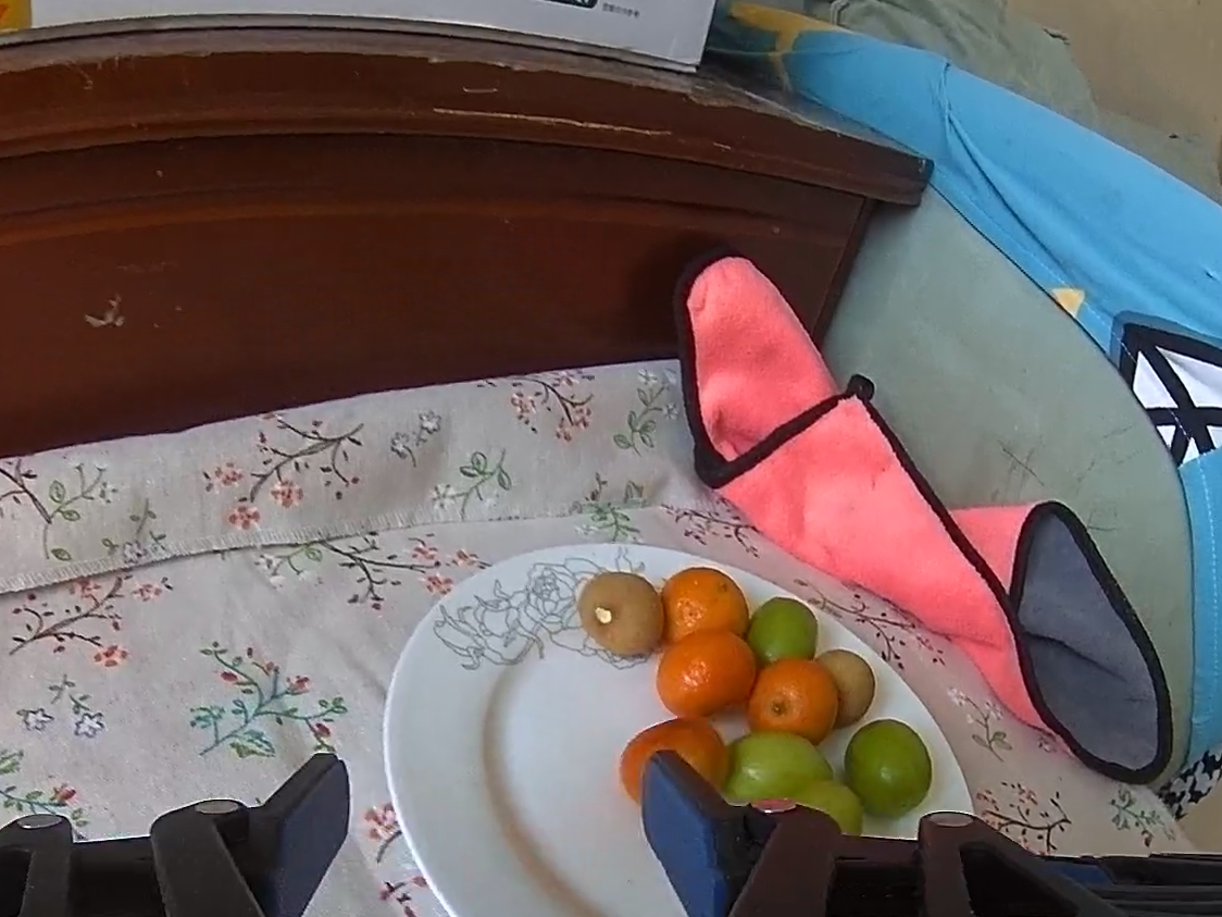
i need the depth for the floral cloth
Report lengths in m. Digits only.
0.25

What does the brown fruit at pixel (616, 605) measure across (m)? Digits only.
0.03

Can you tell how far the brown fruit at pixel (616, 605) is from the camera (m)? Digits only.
0.27

